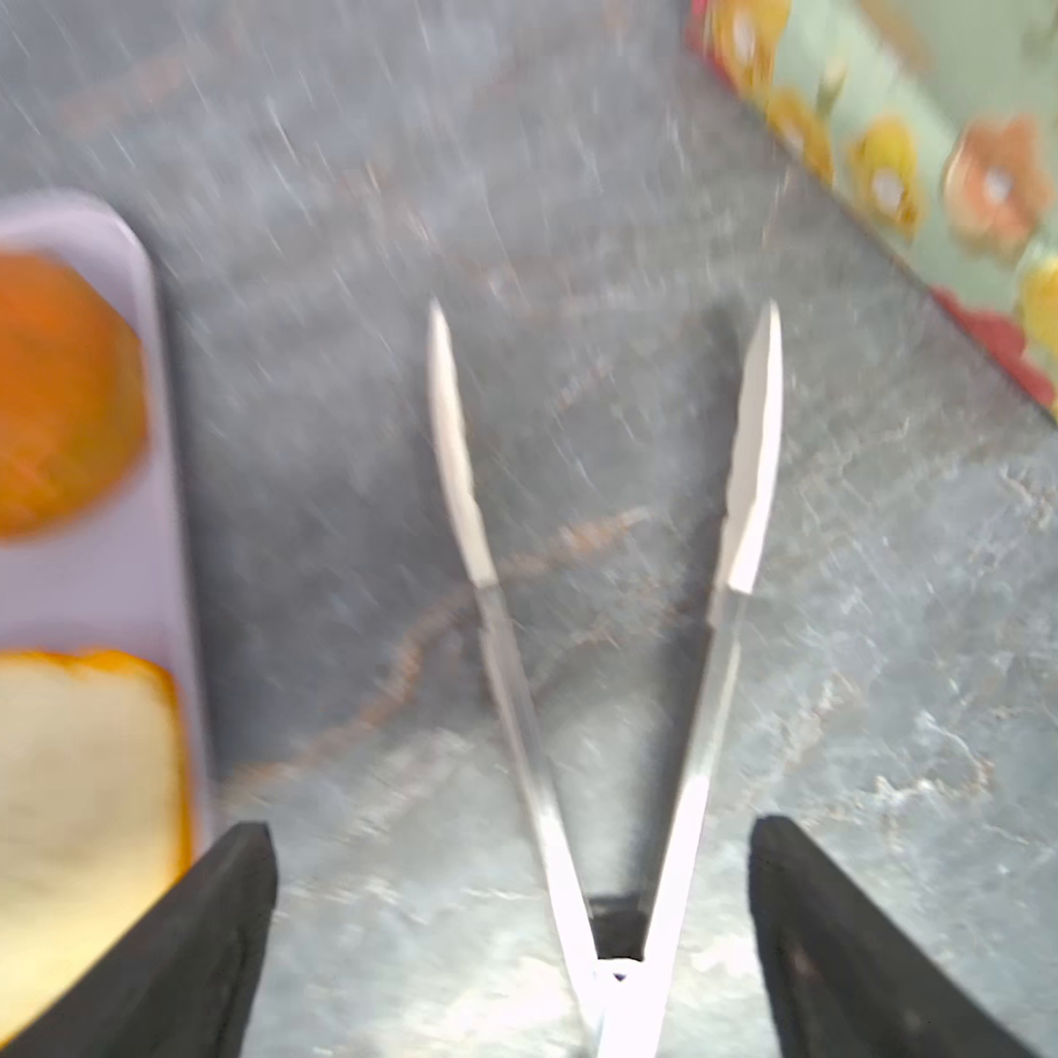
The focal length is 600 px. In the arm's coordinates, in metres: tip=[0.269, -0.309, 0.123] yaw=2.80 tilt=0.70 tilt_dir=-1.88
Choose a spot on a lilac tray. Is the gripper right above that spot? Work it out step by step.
Lilac tray: pixel (34, 596)
Spot straight below the gripper: (501, 764)
Offset right in the picture: about -0.168 m
Offset up in the picture: about 0.054 m
Picture right, in the arm's axes = (cos(yaw), sin(yaw)) = (cos(2.80), sin(2.80)) = (-0.942, 0.335)
Picture up, in the arm's axes = (-sin(yaw), cos(yaw)) = (-0.335, -0.942)
Move = offset right * picture right + offset up * picture up = -0.168 * (-0.942, 0.335) + 0.054 * (-0.335, -0.942) = (0.140, -0.107) m
New position = tip + move = (0.269, -0.309) + (0.140, -0.107) = (0.409, -0.416) m
Length of the move = sqrt(0.140^2 + (-0.107)^2) = 0.176 m
Lined up (within 0.02 m)? 0.176 >= 0.02, so no
